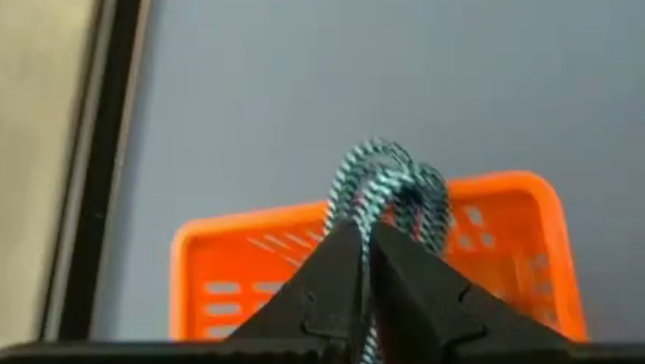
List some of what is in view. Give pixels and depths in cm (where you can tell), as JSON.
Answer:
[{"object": "teal cable", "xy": [391, 184]}, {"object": "orange tray", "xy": [215, 275], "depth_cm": 15.4}]

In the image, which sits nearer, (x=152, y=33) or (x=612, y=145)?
(x=612, y=145)

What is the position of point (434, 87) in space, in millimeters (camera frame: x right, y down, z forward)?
(42, -36, 181)

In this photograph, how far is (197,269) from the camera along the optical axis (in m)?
0.150

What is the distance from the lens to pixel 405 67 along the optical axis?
0.614 ft

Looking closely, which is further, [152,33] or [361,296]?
[152,33]

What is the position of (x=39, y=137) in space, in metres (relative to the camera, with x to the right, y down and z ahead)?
(-1.141, -0.178, 1.926)

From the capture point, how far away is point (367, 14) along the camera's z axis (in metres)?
0.198

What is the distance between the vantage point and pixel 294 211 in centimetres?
13.3

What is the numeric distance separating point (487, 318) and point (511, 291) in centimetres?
9.6

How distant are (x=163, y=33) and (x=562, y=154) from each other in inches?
7.62

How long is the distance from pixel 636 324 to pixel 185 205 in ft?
0.573

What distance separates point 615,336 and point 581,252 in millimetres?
26

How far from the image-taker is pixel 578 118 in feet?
0.522

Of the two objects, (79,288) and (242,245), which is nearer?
(242,245)

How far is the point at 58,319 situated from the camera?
226 millimetres

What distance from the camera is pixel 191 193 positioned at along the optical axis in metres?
0.218

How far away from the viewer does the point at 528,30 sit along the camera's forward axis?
17.0cm
